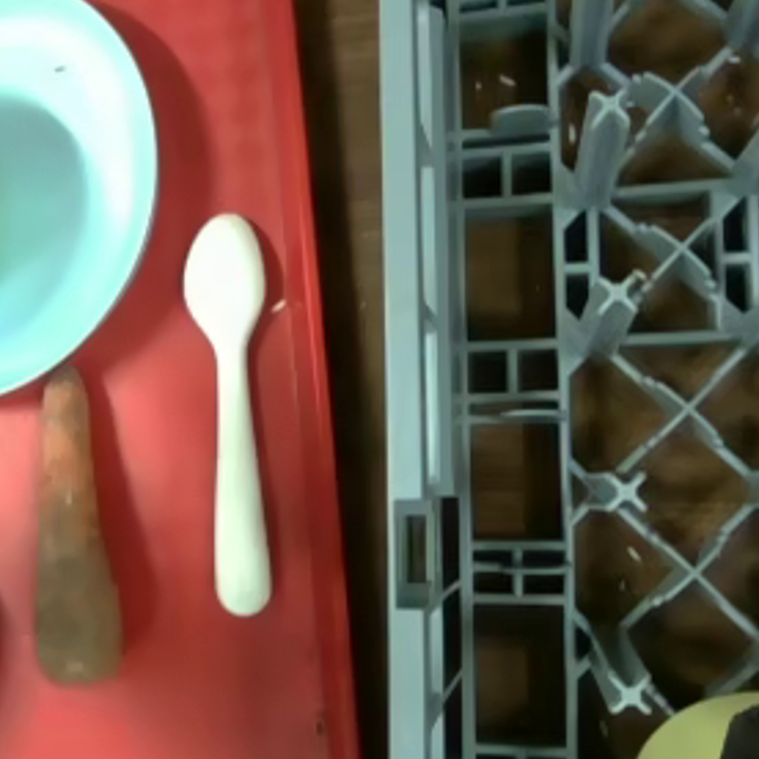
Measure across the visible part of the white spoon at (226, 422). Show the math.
True span ~ 15.6 cm
Edges: (222, 215), (230, 611)
Span in pixels = sqrt((230 - 222)**2 + (611 - 215)**2) = 396 px
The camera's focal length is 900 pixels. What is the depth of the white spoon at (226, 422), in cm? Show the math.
Distance from the camera = focal length * true span / span in pixels = 900 * 15.6 / 396 = 35.5 cm
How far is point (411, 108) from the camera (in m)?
0.25
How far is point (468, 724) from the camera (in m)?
0.32
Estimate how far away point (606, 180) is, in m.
0.28
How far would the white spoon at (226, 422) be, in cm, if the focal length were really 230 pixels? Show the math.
Distance from the camera = focal length * true span / span in pixels = 230 * 15.6 / 396 = 9.1 cm
